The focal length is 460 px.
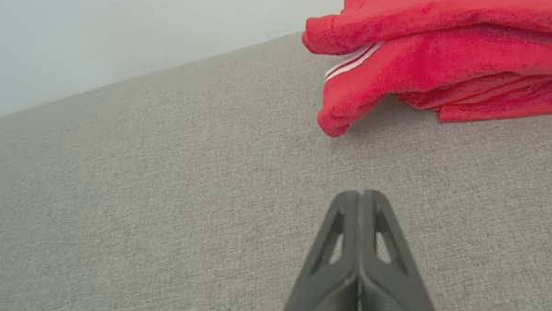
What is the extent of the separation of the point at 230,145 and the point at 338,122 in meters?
0.090

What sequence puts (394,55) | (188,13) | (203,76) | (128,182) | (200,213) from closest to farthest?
(394,55) → (200,213) → (128,182) → (203,76) → (188,13)

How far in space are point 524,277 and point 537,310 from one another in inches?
0.62

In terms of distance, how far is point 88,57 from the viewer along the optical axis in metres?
0.673

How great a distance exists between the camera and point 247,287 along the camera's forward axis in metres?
0.234

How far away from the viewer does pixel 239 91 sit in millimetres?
383

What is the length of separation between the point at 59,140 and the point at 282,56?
0.195 m

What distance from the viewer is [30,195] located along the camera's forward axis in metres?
0.359

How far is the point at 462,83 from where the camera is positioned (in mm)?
254

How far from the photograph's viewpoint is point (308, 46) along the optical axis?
0.914 feet

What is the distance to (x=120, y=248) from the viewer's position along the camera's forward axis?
28.4 centimetres

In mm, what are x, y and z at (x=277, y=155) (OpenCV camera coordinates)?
(2, 0, 296)

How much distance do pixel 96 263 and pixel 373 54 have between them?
0.197 m

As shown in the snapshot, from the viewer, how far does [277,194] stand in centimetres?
27.1

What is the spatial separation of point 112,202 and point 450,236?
0.214 metres

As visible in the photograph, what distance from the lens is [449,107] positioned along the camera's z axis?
0.866 feet

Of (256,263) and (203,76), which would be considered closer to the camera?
(256,263)

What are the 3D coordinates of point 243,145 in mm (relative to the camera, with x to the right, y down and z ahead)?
(-20, -6, 317)

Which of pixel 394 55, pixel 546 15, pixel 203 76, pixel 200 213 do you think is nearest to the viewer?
pixel 546 15

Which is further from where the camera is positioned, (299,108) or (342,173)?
(299,108)

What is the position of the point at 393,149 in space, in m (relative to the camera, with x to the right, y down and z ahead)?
(0.070, -0.004, 0.265)

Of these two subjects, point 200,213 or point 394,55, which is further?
point 200,213

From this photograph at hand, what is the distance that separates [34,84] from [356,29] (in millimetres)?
582
